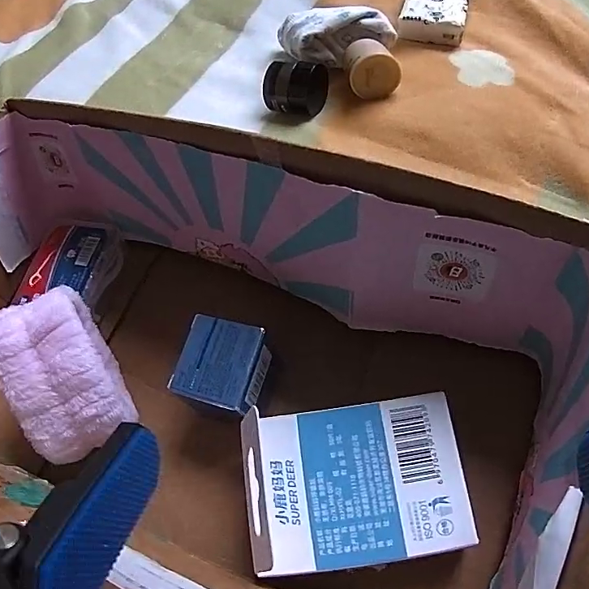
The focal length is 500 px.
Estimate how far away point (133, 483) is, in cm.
9.4
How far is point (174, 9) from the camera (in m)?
0.339
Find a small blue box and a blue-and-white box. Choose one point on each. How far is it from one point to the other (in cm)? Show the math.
Small blue box: at (222, 366), depth ≈ 20.6 cm
Blue-and-white box: at (353, 487), depth ≈ 18.5 cm
Gap in the image plane ≈ 7.2 cm
Depth gap = 20.6 − 18.5 = 2.1 cm
Total distance = √(gap in the image plane² + depth gap²) = √(7.2² + 2.1²) = 7.5 cm
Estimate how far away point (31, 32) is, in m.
0.333
